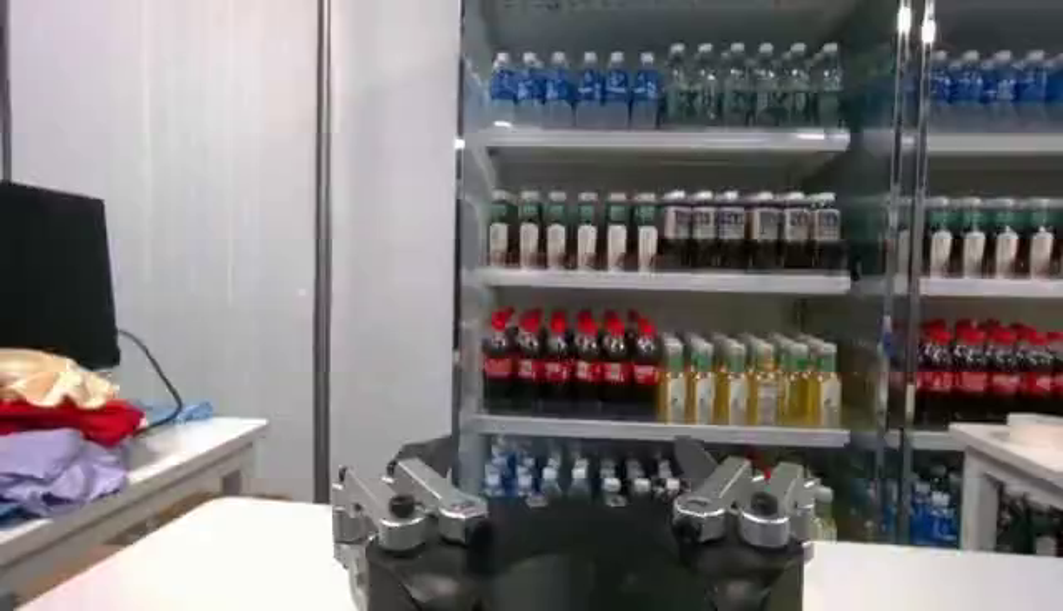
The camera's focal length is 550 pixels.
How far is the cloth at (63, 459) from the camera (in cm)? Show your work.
Physical size ~ 11.0 cm
Opposite edges: (63, 429), (63, 512)
Apparent size = 512 - 429 = 83 px
Depth = focal length * physical size / apparent size = 550 * 11.0 / 83 = 72.9 cm
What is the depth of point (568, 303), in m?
1.625
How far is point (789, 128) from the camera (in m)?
1.318
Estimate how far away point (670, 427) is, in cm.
126.5
